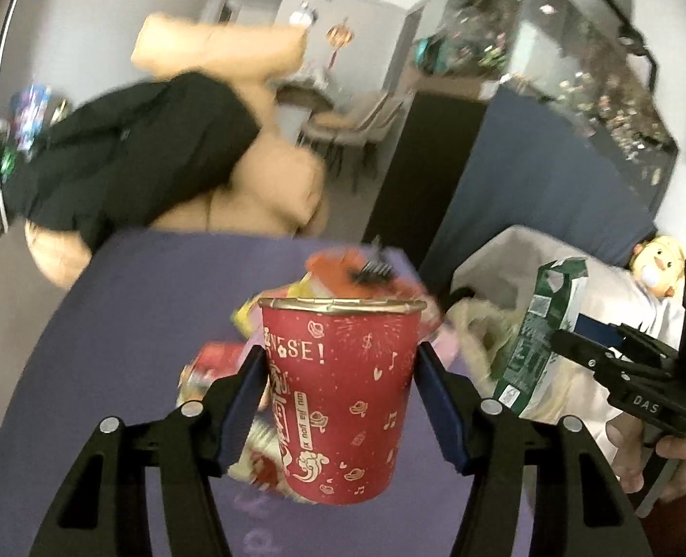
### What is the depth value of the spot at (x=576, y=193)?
~0.560 m.

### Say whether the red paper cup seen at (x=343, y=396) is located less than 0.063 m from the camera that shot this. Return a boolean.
False

